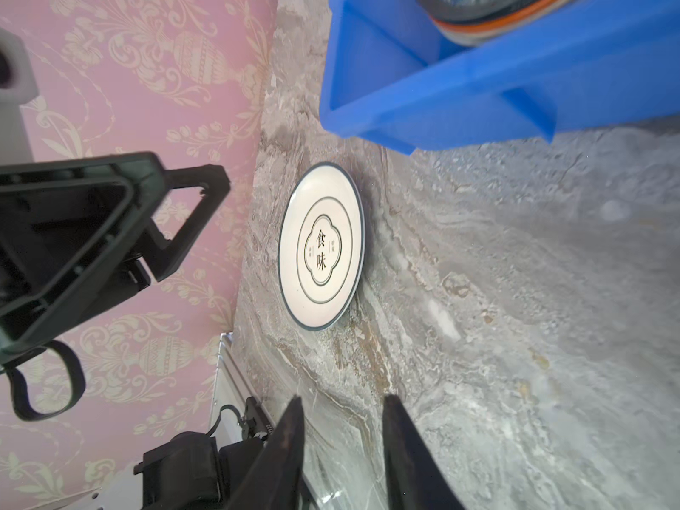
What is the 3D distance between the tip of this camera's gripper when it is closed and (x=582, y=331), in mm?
137

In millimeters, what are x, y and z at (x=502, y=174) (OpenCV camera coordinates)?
(106, -49, 185)

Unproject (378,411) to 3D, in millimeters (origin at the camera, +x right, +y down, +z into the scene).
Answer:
(35, 130, 257)

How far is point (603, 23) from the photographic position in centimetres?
7.1

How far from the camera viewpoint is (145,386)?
23.24 inches

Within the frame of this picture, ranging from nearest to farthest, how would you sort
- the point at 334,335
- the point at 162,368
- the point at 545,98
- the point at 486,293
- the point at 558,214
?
the point at 545,98 < the point at 558,214 < the point at 486,293 < the point at 334,335 < the point at 162,368

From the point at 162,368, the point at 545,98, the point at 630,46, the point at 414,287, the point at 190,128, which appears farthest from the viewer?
the point at 162,368

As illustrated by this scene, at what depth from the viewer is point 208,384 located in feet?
2.180

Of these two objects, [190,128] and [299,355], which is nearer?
[299,355]

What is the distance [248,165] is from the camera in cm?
62.8

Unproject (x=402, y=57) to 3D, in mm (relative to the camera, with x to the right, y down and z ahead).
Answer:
(45, -133, 202)

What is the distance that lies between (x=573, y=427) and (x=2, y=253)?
264mm

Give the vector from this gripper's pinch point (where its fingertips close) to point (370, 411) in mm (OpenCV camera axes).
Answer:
(28, 85, 170)

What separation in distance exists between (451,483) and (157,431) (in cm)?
65.9

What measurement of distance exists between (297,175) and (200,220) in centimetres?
25.8

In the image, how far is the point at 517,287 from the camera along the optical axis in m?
0.174

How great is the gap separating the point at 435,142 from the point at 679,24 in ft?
0.451

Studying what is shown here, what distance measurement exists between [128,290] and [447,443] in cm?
22.8

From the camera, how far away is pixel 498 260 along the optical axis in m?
0.183

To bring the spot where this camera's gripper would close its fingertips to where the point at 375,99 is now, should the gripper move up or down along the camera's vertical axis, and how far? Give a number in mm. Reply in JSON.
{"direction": "up", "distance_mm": 121}

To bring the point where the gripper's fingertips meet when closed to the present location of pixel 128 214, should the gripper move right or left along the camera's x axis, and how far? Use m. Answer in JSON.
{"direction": "left", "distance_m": 0.083}

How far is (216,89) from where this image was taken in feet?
1.859

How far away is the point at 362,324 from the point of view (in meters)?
0.283

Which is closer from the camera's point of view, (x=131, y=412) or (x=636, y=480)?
(x=636, y=480)

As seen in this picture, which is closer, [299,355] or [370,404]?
[370,404]

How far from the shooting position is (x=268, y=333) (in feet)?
1.496
